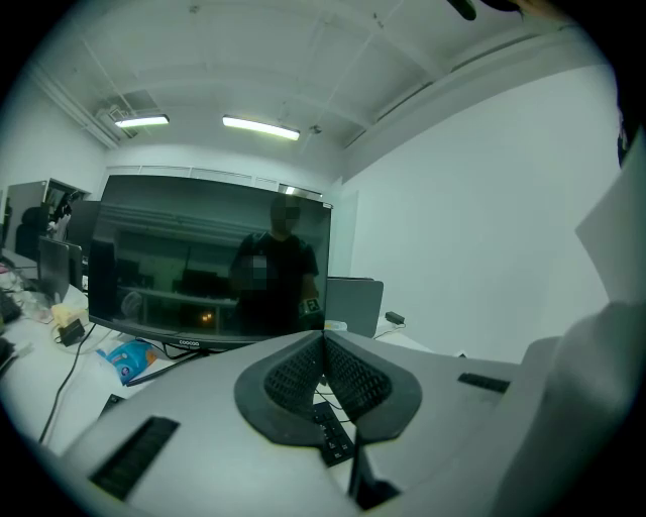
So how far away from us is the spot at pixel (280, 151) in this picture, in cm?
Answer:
307.2 centimetres
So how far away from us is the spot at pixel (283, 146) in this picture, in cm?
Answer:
308.8 centimetres
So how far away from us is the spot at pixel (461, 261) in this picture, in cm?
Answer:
110.3 centimetres
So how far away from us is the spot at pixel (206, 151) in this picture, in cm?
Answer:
240.4 centimetres
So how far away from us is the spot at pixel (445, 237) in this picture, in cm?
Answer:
126.3 centimetres
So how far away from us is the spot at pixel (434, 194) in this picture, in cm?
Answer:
136.8 centimetres
